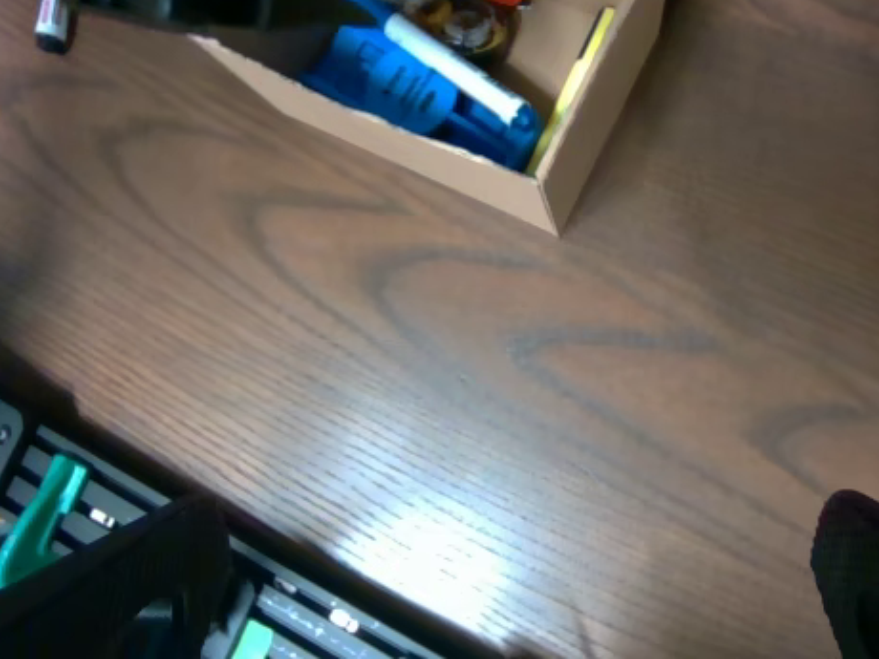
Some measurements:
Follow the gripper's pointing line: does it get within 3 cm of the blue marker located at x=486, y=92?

nope

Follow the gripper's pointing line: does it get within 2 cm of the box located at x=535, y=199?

yep

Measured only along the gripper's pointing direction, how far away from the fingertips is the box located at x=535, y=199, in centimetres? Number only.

20.7

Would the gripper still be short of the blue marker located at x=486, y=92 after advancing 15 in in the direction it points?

nope

